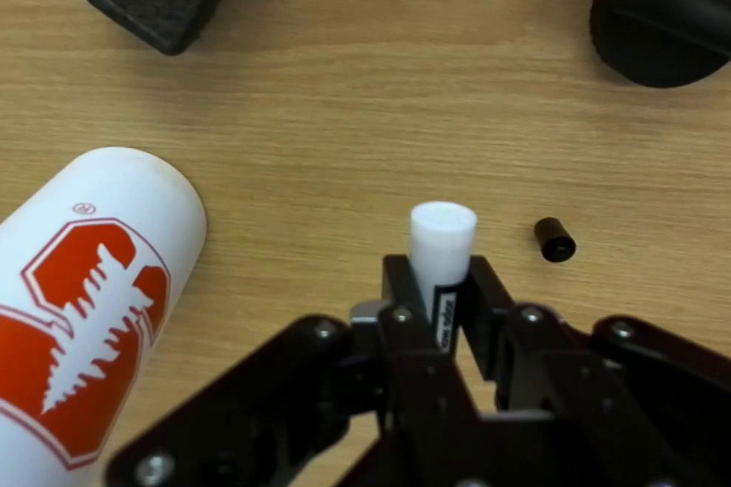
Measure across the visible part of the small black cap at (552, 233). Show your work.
Real size ≈ 2.7 cm
Endpoints: (546, 217), (564, 261)
Size in the image = √((564 - 546)² + (261 - 217)²) = 48 px
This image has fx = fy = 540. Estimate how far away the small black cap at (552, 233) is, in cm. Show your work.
Distance from the camera = focal length × real size / size in the image = 540 × 2.7 / 48 = 30.4 cm
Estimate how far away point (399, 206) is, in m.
0.312
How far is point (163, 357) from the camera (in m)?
0.380
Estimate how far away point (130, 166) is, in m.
0.284
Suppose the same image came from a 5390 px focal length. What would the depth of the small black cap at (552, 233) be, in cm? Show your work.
Distance from the camera = focal length × real size / size in the image = 5390 × 2.7 / 48 = 303.2 cm
